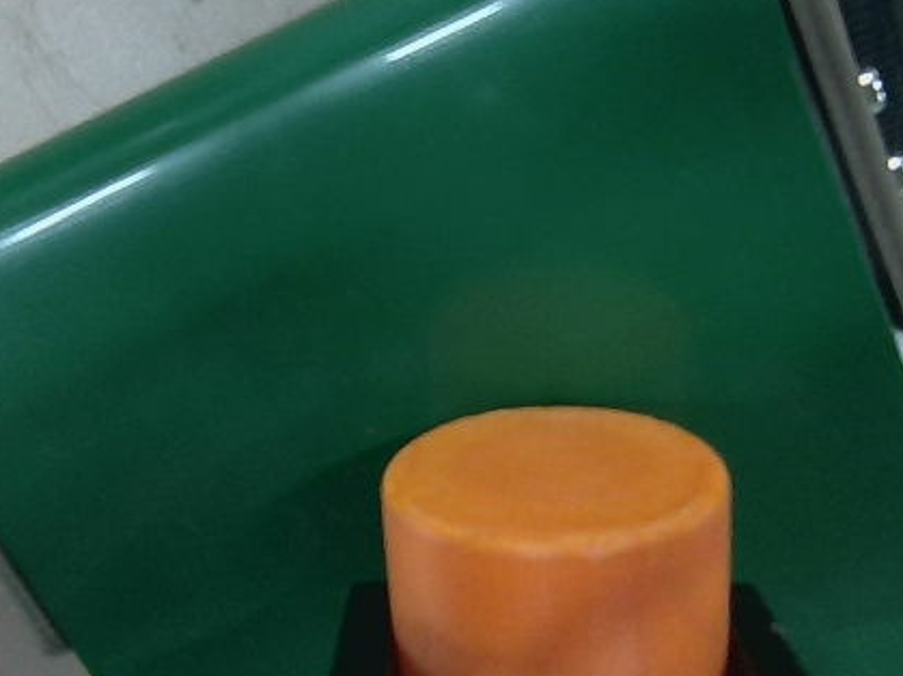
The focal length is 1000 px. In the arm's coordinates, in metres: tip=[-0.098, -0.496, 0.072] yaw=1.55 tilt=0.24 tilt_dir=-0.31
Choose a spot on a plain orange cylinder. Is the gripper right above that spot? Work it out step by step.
Plain orange cylinder: pixel (561, 534)
Where the gripper would land: (550, 604)
Error right in the image: about 0.000 m
Error up in the image: about 0.039 m
Image right, in the arm's axes = (cos(yaw), sin(yaw)) = (cos(1.55), sin(1.55)) = (0.021, 1.000)
Image up, in the arm's axes = (-sin(yaw), cos(yaw)) = (-1.000, 0.021)
Move = error right * image right + error up * image up = 0.000 * (0.021, 1.000) + 0.039 * (-1.000, 0.021) = (-0.039, 0.001) m
Target = tip + move = (-0.098, -0.496) + (-0.039, 0.001) = (-0.137, -0.495) m
Distance to move = sqrt((-0.039)^2 + 0.001^2) = 0.039 m
Lined up (within 0.02 m)? 0.039 >= 0.02, so no
